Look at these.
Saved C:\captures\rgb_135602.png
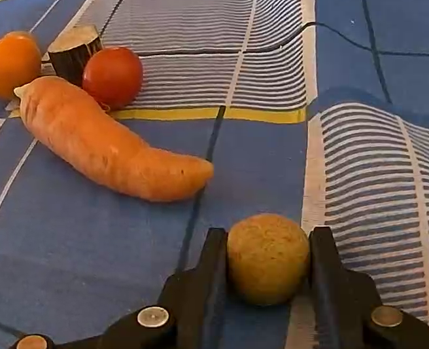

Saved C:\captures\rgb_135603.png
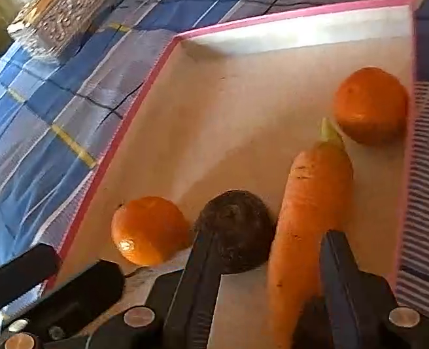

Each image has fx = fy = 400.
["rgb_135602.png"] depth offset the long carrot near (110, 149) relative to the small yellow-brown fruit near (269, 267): 3.7 centimetres.
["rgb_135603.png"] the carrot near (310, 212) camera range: 16.6 centimetres.
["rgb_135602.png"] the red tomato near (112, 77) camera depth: 17.5 centimetres.
